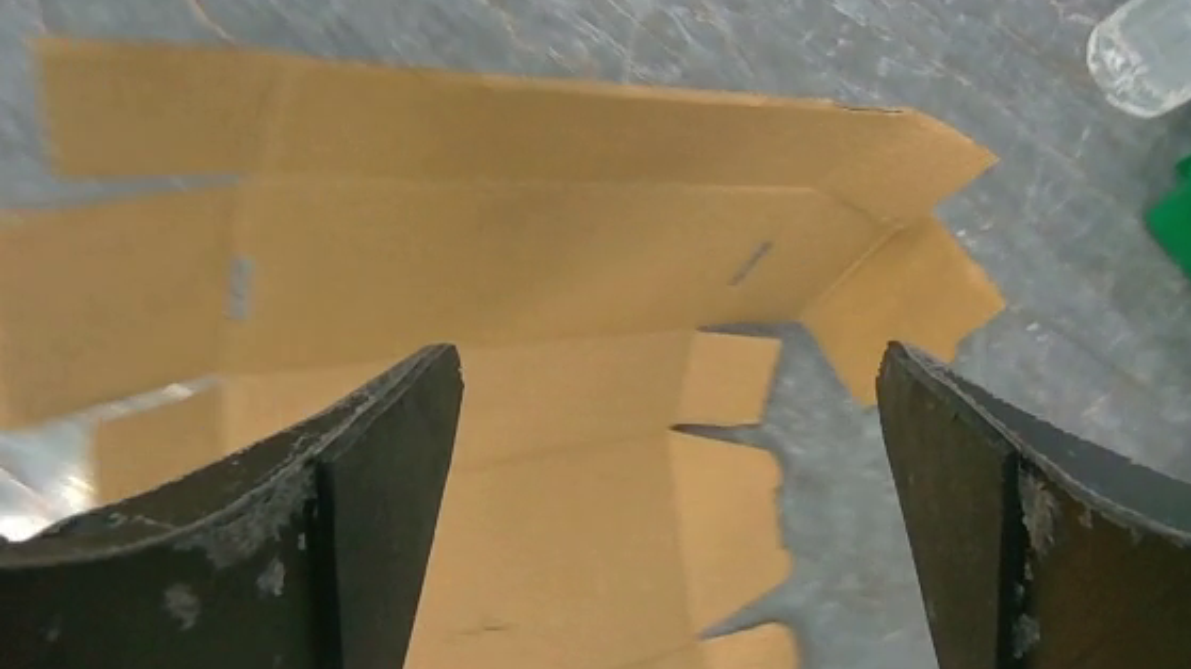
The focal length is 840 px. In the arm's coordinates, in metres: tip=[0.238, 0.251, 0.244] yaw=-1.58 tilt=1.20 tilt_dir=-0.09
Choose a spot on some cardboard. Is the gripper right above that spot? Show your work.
Cardboard: at (546, 226)
Spot straight below the gripper: (562, 457)
Error right in the picture ≈ -0.017 m
Error up in the picture ≈ 0.062 m
Picture right, in the arm's axes = (cos(yaw), sin(yaw)) = (cos(-1.58), sin(-1.58)) = (-0.009, -1.000)
Picture up, in the arm's axes = (-sin(yaw), cos(yaw)) = (1.000, -0.009)
Move = error right × picture right + error up × picture up = -0.017 × (-0.009, -1.000) + 0.062 × (1.000, -0.009) = (0.062, 0.016) m
Target = tip + move = (0.238, 0.251) + (0.062, 0.016) = (0.300, 0.267) m
Length of the move = √(0.062² + 0.016²) = 0.064 m
Lined up (within 0.02 m)? 0.064 ≥ 0.02, so no
